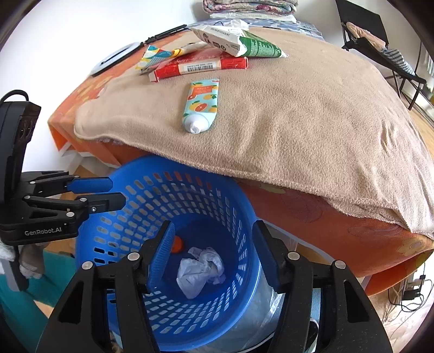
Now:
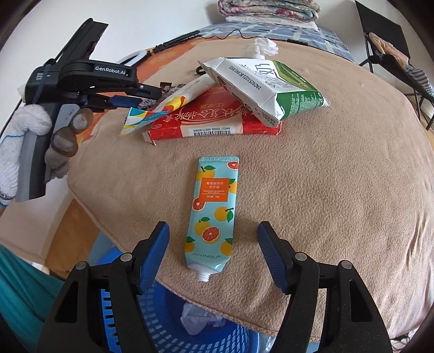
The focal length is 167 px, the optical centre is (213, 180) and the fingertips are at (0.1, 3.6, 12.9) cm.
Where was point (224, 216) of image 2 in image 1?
[210, 97]
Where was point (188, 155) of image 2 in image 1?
[183, 83]
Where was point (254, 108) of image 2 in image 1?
[225, 45]
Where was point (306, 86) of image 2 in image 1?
[266, 42]
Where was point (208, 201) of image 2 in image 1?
[198, 94]
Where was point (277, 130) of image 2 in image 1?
[245, 65]
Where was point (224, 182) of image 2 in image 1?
[209, 86]
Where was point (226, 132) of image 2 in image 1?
[209, 67]
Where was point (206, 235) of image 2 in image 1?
[197, 109]
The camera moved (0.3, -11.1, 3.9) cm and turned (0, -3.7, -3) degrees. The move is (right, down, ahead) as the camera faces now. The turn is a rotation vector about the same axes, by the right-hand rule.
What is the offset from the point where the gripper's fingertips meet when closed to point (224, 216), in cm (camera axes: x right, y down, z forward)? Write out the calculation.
In image 1: (210, 97)
Lens distortion: too large to triangulate
Estimated depth ≈ 11.9 cm
Right of the camera = (x - centre x) · depth / focal length = (224 - 213) · 11.9 / 167 = 0.8 cm
Down from the camera = (y - centre y) · depth / focal length = (216 - 180) · 11.9 / 167 = 2.6 cm
Offset = (right, down, depth) - fingertips = (0.8, 2.6, 11.9) - (0.1, 3.6, 12.9) = (0.7, -1.0, -1.0) cm
Between the fingers? maybe
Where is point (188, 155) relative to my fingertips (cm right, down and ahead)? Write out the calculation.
In image 1: (183, 83)
Lens distortion: too large to triangulate
Estimated depth ≈ 16.3 cm
Right of the camera = (x - centre x) · depth / focal length = (188 - 213) · 16.3 / 167 = -2.4 cm
Down from the camera = (y - centre y) · depth / focal length = (155 - 180) · 16.3 / 167 = -2.4 cm
Offset = (right, down, depth) - fingertips = (-2.4, -2.4, 16.3) - (0.1, 3.6, 12.9) = (-2.5, -6.0, 3.4) cm
Between the fingers? no
